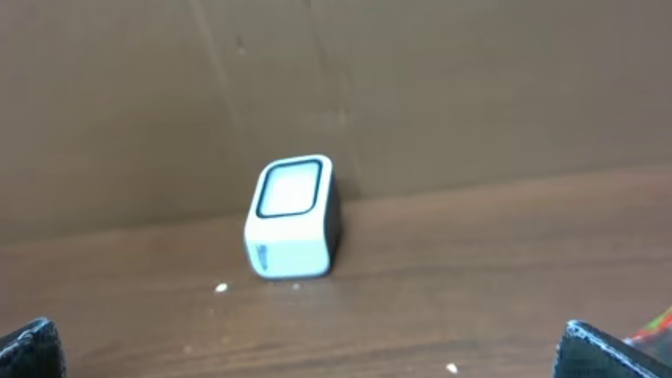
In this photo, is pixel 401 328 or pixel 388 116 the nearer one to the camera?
pixel 401 328

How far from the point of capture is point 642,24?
0.512 meters

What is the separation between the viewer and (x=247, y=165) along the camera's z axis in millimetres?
697

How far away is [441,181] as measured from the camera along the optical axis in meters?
0.643

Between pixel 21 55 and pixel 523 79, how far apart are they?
678 millimetres

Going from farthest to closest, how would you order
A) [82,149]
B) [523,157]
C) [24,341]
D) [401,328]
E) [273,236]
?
[82,149]
[523,157]
[273,236]
[401,328]
[24,341]

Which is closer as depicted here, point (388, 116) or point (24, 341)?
point (24, 341)

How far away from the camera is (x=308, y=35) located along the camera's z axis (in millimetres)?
591

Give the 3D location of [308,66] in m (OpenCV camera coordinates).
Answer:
(-0.034, -0.149, 0.610)

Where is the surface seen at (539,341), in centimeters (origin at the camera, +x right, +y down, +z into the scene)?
(15.2, 11.4, 39.7)

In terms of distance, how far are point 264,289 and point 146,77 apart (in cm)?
33.6

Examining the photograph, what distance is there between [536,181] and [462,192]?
3.28 inches

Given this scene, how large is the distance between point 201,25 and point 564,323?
0.505 m

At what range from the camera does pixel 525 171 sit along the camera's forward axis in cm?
61.3

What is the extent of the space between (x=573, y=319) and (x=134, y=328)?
426mm

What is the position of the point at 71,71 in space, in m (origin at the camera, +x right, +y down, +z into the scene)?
(-0.375, -0.167, 0.690)

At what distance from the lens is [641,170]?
567 millimetres

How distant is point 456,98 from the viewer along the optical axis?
1.933ft

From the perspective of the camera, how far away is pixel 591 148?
1.912 feet

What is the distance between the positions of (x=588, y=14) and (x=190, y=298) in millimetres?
515

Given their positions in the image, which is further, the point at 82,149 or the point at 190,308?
the point at 82,149

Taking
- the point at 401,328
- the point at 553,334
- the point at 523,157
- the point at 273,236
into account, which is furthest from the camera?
the point at 523,157

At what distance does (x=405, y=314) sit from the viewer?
1.512 feet
